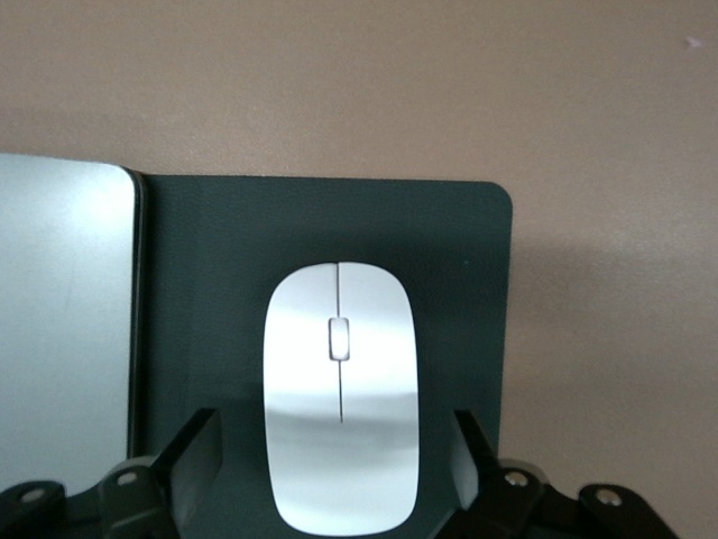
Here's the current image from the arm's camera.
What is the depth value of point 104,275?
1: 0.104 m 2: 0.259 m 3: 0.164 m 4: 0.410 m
3: 0.164 m
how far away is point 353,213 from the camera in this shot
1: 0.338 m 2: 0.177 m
2: 0.177 m
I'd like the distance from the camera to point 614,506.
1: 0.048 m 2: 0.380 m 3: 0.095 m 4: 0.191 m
3: 0.095 m
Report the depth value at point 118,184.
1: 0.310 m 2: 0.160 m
2: 0.160 m
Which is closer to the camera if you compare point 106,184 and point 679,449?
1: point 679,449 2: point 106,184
2: point 106,184
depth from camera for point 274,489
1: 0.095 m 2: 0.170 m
2: 0.170 m
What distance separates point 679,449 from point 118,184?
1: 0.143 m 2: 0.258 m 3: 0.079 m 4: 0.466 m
2: 0.258 m
